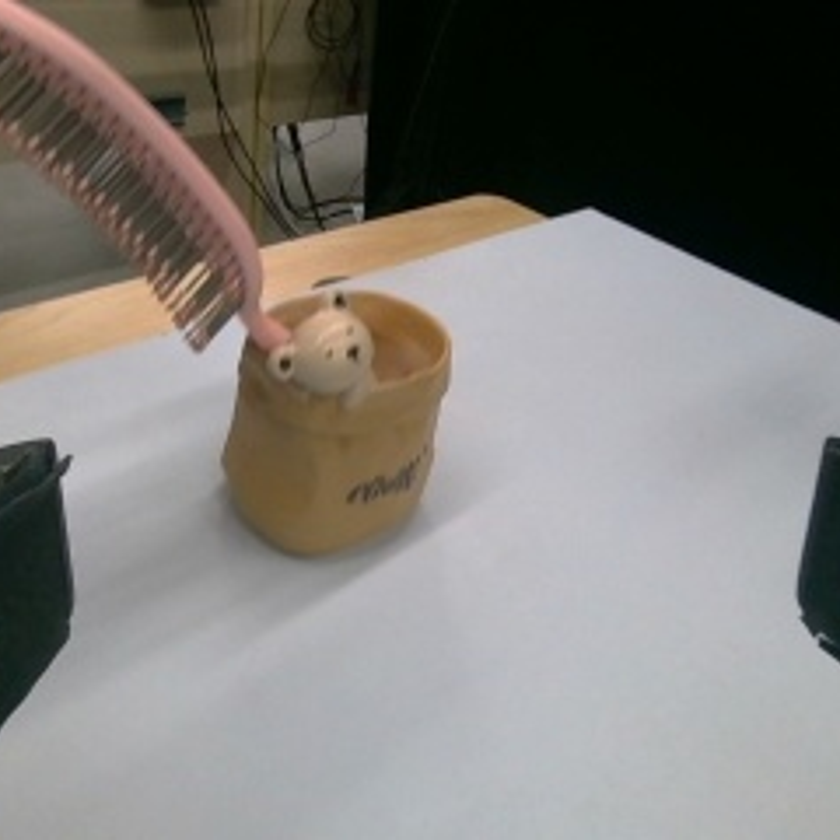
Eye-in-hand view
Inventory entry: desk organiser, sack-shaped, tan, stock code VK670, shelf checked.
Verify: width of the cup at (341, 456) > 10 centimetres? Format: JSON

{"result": false}

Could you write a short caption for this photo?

A pink brush leans out of a tan holder decorated with a little bear.

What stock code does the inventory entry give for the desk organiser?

The stock code given is VK670.

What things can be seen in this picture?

There is a tan sack-shaped holder with a small bear figure, a pink hairbrush, a white-covered table, two dark gripper fingers and some cables in the background.

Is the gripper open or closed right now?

The gripper is open, with its two dark fingers spread wide apart.

